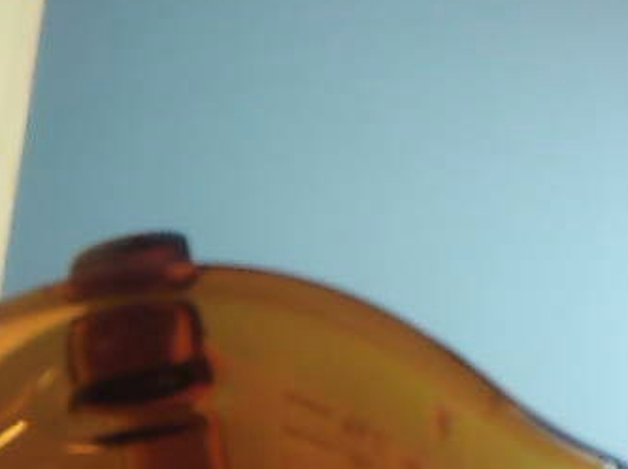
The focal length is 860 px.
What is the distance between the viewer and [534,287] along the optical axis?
1843 mm

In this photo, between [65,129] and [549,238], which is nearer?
[549,238]

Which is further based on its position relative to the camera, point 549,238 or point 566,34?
point 566,34

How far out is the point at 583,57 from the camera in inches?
81.26

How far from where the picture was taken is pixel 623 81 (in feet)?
6.67

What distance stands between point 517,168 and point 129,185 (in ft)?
2.92

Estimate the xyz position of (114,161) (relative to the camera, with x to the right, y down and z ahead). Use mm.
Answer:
(-468, -172, 1993)

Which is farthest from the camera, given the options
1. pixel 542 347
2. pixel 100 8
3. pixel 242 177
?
pixel 100 8

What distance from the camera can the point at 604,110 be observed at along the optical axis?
2004 mm

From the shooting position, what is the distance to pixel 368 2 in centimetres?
215.9

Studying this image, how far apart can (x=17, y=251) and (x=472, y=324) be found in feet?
3.29

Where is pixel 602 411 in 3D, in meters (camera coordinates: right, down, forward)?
(0.573, 0.351, 1.743)

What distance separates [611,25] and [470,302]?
2.673 feet

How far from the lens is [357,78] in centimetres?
206.6

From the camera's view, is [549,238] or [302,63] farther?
[302,63]

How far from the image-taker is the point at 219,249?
1.89m

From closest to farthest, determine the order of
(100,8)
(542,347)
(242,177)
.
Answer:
(542,347), (242,177), (100,8)

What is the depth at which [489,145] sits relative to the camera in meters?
1.98

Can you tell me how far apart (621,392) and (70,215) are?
1.24 meters

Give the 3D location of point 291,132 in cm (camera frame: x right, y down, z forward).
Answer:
(-5.3, -24.0, 200.8)

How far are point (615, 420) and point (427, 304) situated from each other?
1.411 feet

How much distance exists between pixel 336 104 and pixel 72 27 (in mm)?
717

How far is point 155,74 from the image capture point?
6.860 ft
